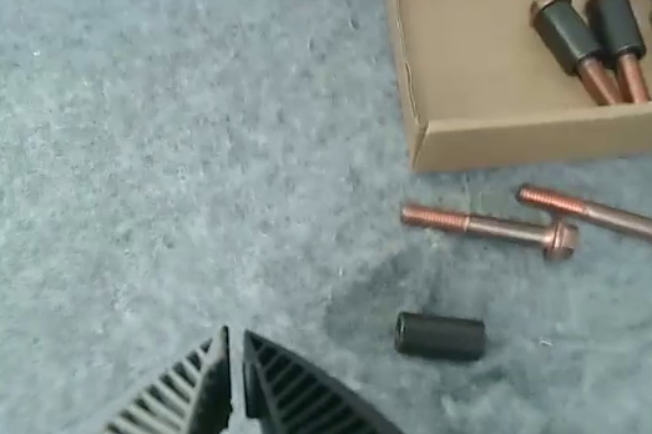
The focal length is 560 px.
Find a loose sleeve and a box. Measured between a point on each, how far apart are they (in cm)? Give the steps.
Loose sleeve: pixel (440, 337), depth: about 21.5 cm
Box: pixel (515, 144), depth: about 22.6 cm
Difference in the image plane: about 8.3 cm
Depth difference = 22.6 - 21.5 = 1.1 cm
Distance = sqrt(difference in the image plane^2 + depth difference^2) = sqrt(8.3^2 + 1.1^2) = 8.4 cm
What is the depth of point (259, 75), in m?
0.258
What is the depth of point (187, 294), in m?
0.235
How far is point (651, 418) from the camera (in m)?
0.214
